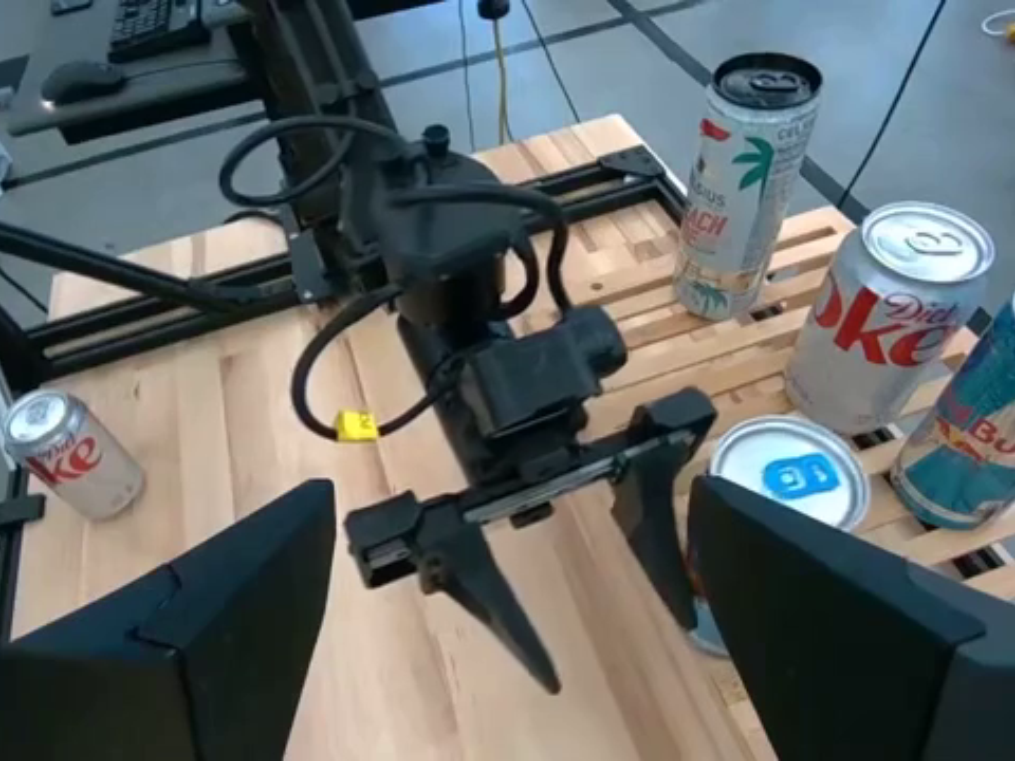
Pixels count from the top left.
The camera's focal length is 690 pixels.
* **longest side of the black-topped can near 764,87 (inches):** 6
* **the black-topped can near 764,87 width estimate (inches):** 2
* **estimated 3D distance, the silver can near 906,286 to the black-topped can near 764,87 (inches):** 5
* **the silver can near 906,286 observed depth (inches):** 12
